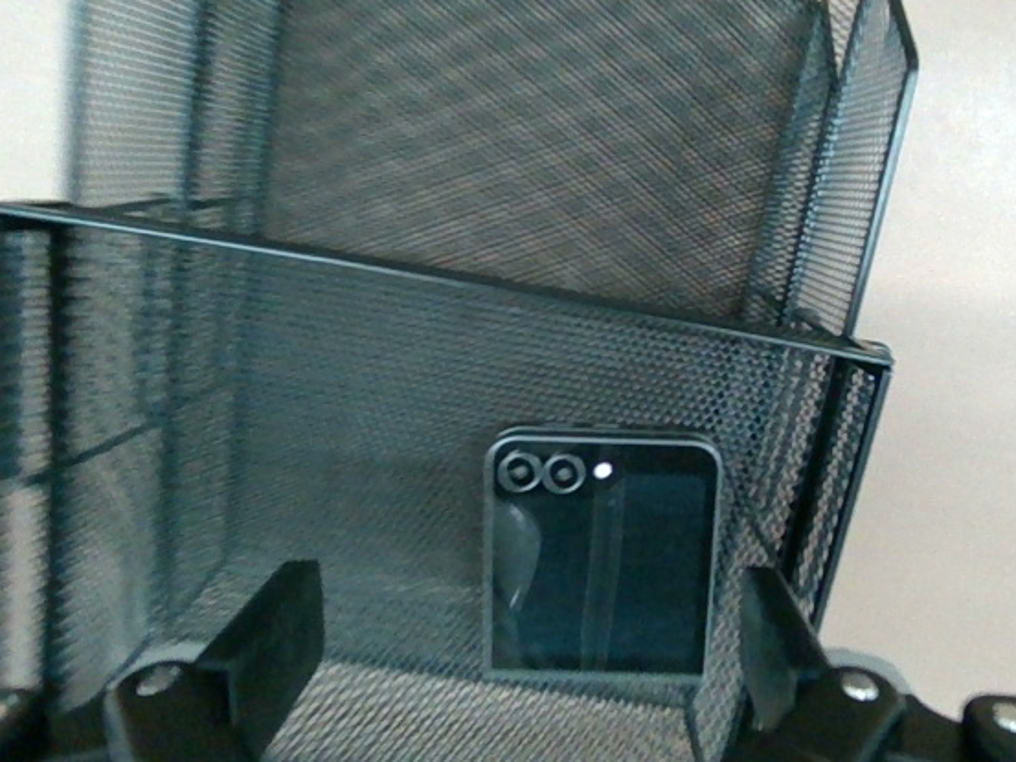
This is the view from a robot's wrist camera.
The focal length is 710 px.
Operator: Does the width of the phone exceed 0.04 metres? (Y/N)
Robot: Y
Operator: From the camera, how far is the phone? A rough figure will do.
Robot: ~0.22 metres
